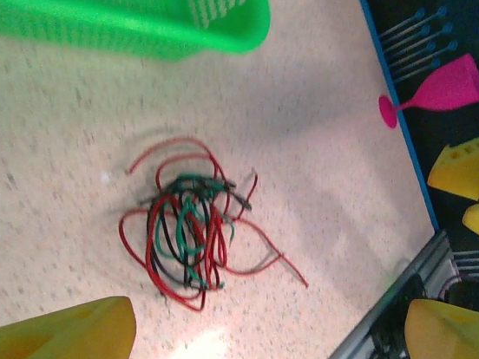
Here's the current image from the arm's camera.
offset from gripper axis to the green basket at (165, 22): Left 74 mm, up 73 mm.
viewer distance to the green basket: 232 mm.
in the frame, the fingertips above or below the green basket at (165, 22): Below.
